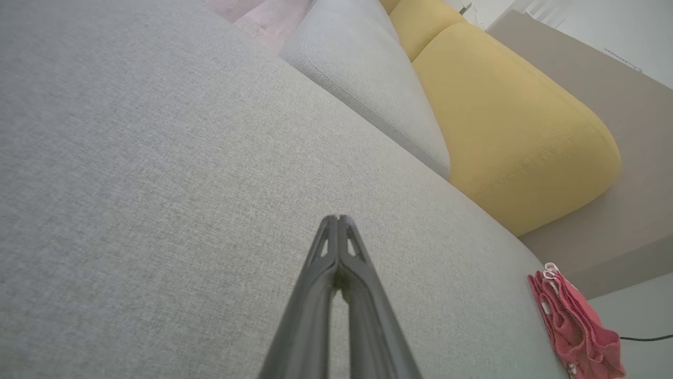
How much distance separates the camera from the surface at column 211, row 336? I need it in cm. ~14.6cm
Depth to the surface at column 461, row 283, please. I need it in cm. ~31.6cm
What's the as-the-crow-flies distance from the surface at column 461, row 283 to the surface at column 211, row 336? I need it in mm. ~285mm
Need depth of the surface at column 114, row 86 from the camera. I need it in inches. ~7.5in
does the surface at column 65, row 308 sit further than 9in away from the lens No
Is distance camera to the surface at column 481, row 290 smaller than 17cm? No
